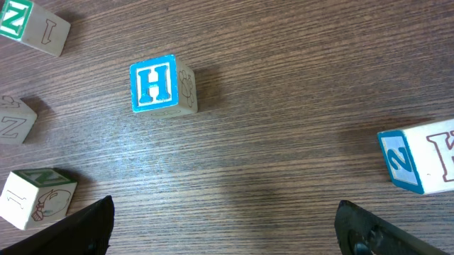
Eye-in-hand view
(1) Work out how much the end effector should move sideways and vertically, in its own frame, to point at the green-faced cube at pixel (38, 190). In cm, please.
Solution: Left: 12.2 centimeters, down: 2.8 centimeters
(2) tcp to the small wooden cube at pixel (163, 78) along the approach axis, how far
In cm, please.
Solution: 5.9 centimeters
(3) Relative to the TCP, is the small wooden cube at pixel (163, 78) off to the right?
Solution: Nope
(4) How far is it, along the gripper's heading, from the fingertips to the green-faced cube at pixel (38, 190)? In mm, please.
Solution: 45 millimeters
